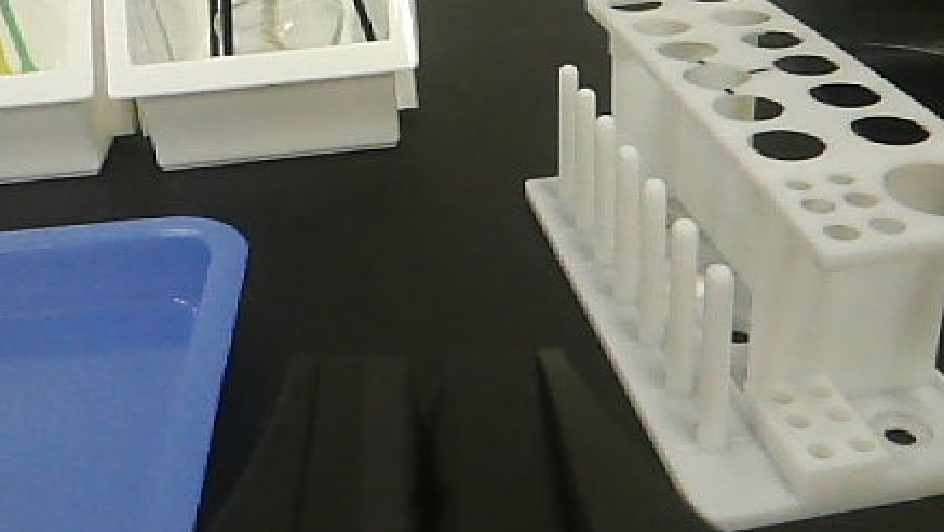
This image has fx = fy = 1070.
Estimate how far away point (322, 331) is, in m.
0.432
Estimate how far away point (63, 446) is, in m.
0.381
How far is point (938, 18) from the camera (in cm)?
68.6
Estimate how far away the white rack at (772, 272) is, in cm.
35.7
